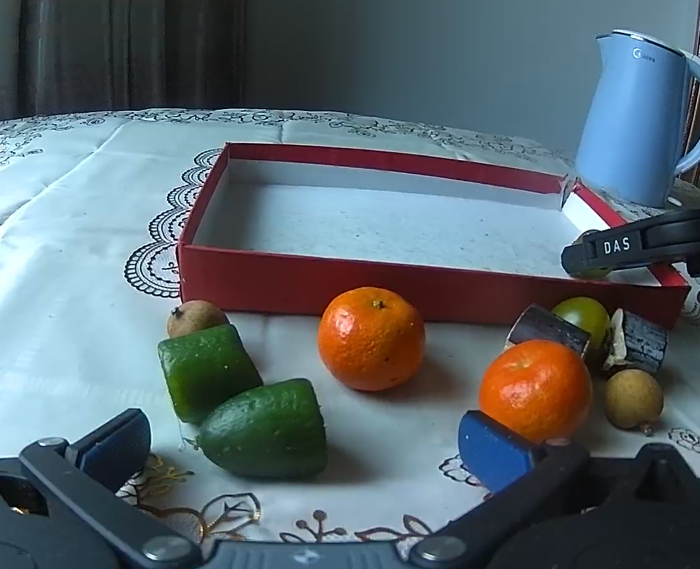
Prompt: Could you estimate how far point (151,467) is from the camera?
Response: Roughly 13.8 centimeters

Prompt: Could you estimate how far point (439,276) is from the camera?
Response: Roughly 21.8 centimeters

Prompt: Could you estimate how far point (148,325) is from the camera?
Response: Roughly 20.5 centimeters

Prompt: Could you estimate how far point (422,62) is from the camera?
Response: Roughly 116.7 centimeters

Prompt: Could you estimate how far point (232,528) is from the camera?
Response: Roughly 12.4 centimeters

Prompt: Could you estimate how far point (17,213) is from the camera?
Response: Roughly 28.9 centimeters

